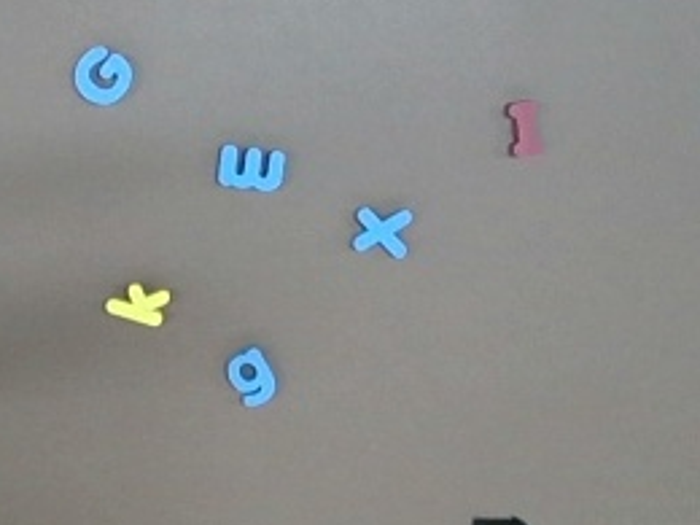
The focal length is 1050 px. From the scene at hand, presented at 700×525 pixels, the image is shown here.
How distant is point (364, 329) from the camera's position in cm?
63.0

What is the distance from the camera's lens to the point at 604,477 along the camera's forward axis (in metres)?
0.678

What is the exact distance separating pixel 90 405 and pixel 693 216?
1.233 ft

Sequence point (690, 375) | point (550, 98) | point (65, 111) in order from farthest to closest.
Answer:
point (690, 375)
point (550, 98)
point (65, 111)

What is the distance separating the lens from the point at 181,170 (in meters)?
0.590

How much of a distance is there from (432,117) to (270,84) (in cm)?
9.6

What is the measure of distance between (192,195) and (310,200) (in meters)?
0.069

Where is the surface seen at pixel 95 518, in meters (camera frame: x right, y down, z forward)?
(-0.154, 0.153, 0.630)

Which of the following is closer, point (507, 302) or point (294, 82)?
point (294, 82)

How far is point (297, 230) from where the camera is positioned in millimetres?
609

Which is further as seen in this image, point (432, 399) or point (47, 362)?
point (432, 399)

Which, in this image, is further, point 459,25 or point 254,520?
point 254,520

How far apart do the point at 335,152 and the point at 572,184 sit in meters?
0.142

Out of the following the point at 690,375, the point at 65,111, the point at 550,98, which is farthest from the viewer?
the point at 690,375

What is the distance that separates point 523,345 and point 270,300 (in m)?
0.156

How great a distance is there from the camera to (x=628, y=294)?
2.138 feet

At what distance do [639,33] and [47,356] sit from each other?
39.2cm

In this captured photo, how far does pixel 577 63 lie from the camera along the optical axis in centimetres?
61.2

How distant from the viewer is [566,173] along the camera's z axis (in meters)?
0.627

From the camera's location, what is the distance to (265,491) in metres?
0.644

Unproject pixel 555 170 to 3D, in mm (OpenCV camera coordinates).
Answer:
(119, -55, 626)

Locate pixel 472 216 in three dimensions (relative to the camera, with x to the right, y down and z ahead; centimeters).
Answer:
(7.1, -2.8, 62.4)

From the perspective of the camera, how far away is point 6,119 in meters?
0.565
